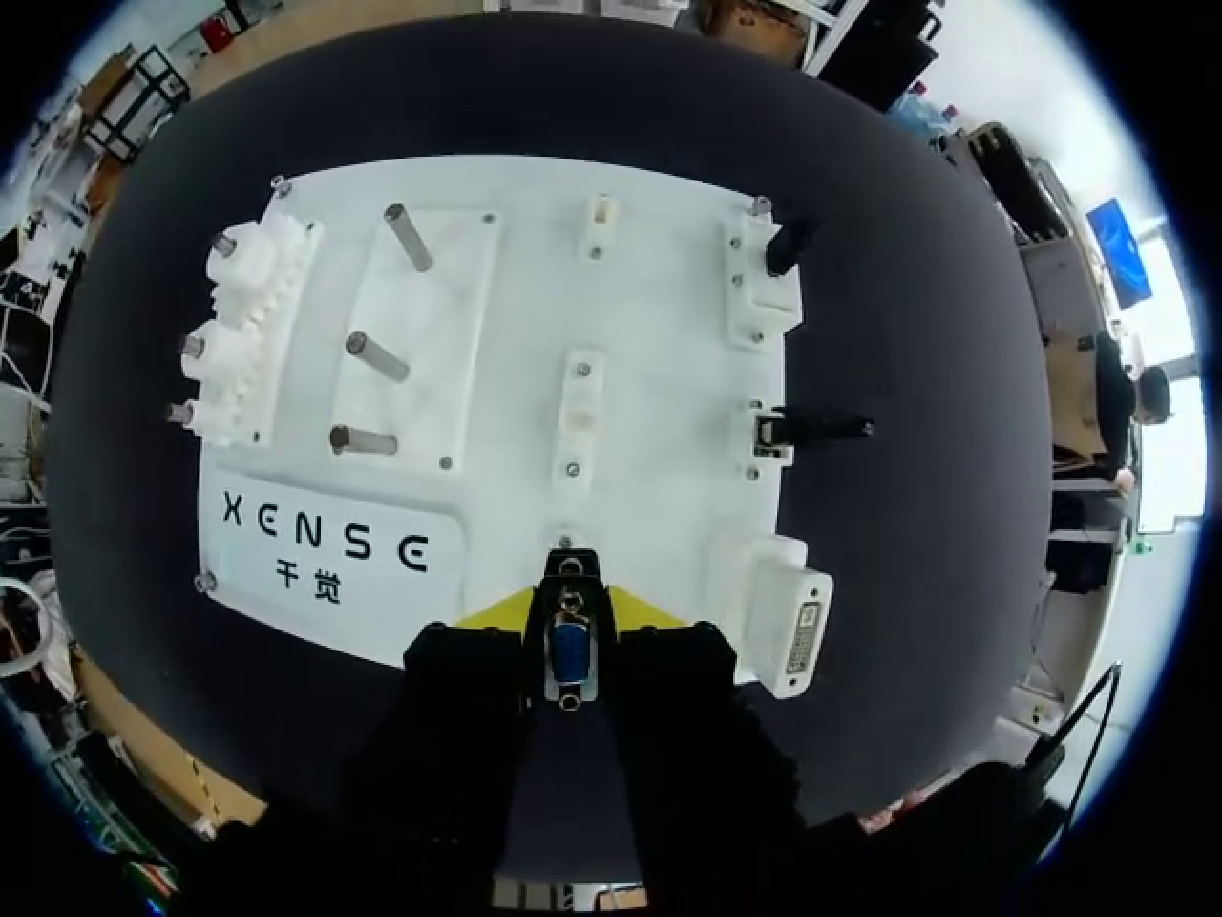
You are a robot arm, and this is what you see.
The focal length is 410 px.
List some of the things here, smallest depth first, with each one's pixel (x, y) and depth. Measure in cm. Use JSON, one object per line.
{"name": "metal peg", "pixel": [342, 438], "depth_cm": 10.6}
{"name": "metal peg", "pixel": [359, 344], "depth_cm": 10.8}
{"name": "metal peg", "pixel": [396, 216], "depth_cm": 11.2}
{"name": "white plastic block", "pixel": [762, 595], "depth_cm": 12.6}
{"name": "white plastic block", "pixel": [762, 308], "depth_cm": 15.3}
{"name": "white plastic block", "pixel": [432, 319], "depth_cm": 15.3}
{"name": "white plastic block", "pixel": [602, 213], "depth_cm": 15.6}
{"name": "white plastic block", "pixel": [745, 457], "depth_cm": 15.6}
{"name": "white assembly board", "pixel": [489, 363], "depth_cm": 16.0}
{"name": "white plastic block", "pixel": [581, 396], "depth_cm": 16.1}

